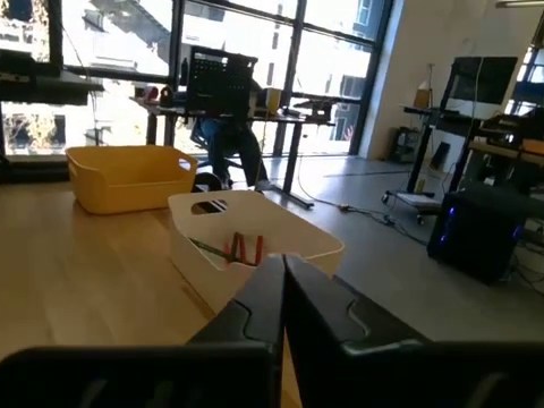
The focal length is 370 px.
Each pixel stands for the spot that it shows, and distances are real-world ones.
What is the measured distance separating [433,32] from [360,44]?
3.989ft

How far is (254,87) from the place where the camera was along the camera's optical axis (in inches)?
103.34

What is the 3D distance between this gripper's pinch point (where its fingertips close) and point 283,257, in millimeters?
9

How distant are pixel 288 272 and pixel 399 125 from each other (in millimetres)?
6118

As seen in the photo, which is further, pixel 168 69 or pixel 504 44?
pixel 504 44

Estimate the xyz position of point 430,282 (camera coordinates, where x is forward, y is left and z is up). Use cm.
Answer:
(232.9, -98.0, -49.1)

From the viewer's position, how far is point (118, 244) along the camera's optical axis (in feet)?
1.560

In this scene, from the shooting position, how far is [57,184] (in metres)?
0.636

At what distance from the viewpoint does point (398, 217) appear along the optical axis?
3.433 metres

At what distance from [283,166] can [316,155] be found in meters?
1.232

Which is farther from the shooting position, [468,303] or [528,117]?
[528,117]

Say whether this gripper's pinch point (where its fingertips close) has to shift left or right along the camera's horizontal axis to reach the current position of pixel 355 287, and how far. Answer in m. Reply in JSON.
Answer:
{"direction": "right", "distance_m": 0.468}

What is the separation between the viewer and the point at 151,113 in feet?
8.487

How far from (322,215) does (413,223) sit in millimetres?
850

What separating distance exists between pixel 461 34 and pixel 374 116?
5.384 feet

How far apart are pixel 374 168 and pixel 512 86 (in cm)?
242.0

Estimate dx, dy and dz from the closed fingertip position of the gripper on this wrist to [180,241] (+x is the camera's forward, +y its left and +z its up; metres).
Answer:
(0.310, 0.110, -0.025)

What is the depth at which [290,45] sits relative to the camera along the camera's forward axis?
4.336 metres

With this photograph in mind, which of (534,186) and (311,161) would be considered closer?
(534,186)

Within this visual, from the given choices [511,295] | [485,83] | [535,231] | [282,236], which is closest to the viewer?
[282,236]

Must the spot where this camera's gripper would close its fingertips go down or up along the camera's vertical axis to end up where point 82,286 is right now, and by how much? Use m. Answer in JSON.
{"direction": "down", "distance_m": 0.069}

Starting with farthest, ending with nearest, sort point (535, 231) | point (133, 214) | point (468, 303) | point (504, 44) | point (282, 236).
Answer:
1. point (504, 44)
2. point (535, 231)
3. point (468, 303)
4. point (133, 214)
5. point (282, 236)

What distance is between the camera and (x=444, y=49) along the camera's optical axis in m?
5.527

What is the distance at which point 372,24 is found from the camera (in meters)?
5.039

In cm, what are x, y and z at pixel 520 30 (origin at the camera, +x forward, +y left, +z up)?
(479.6, -314.9, 220.8)

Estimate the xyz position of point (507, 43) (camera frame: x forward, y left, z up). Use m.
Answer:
(4.905, -3.051, 2.086)

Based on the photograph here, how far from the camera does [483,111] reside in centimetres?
306.7
